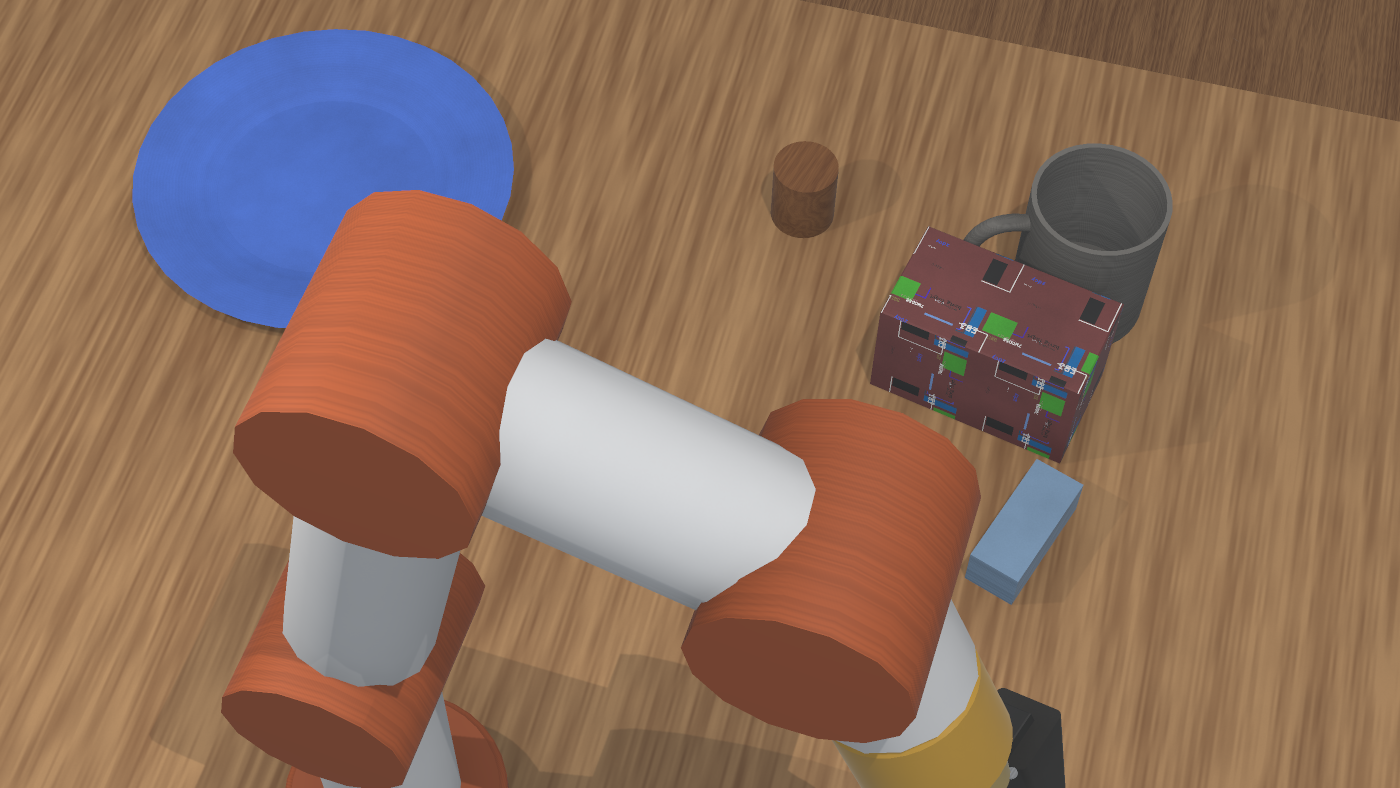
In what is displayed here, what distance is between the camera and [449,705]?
1.107 metres

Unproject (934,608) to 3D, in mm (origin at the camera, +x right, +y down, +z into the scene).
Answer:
(81, 74, 751)

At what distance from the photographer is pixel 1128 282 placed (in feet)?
3.992

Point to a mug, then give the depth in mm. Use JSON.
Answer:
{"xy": [1094, 217], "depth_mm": 1282}

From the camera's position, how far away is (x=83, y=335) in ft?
4.150

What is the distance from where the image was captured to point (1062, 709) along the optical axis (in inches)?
45.13

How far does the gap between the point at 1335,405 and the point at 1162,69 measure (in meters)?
1.359

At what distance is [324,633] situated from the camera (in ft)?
2.808

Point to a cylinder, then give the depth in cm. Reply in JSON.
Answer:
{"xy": [804, 189], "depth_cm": 127.2}

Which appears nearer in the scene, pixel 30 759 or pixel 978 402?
pixel 30 759

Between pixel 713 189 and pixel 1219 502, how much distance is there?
1.162 ft

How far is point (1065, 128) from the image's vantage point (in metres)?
1.356

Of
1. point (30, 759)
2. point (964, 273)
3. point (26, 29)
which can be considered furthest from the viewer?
point (26, 29)

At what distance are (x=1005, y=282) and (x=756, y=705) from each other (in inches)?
18.83

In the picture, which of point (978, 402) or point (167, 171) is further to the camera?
point (167, 171)

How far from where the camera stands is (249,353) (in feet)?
4.133

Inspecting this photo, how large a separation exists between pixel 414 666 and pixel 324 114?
543 mm

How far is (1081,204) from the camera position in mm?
1274

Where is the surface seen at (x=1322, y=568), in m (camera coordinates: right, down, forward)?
(0.340, 0.095, 1.193)
